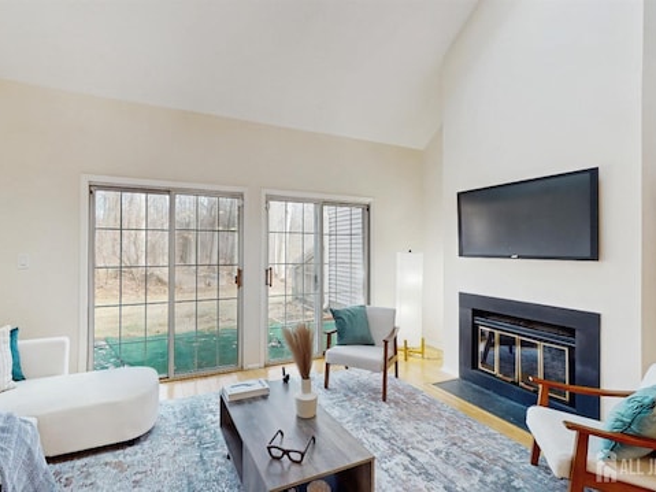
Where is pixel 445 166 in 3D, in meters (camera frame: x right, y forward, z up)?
(1.27, 4.04, 0.87)

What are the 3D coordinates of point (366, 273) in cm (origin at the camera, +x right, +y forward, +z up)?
(49, 483, -37)

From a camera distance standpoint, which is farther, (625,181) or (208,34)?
(208,34)

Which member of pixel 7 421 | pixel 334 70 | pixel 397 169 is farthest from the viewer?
pixel 397 169

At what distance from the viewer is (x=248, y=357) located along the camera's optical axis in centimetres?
402

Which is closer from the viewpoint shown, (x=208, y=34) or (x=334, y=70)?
(x=208, y=34)

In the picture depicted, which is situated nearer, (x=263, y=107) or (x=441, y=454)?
(x=441, y=454)

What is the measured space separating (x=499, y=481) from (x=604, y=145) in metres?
2.38

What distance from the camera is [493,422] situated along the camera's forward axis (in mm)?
2960

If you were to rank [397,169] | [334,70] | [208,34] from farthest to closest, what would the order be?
1. [397,169]
2. [334,70]
3. [208,34]

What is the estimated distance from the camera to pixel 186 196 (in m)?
3.74

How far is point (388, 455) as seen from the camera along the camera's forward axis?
242cm

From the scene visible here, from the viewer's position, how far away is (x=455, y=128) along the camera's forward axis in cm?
391

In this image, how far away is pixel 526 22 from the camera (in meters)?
3.23

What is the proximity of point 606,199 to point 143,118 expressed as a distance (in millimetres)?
4039

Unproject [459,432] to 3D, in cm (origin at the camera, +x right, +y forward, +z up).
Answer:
(97, 276, -139)

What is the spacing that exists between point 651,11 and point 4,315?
5468 millimetres

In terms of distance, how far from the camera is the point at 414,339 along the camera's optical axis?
15.4 ft

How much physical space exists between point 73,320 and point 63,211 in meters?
1.02

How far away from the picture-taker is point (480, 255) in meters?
3.59

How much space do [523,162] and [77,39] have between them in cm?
394

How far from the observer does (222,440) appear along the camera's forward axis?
2.52 metres

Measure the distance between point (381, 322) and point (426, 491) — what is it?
72.4 inches
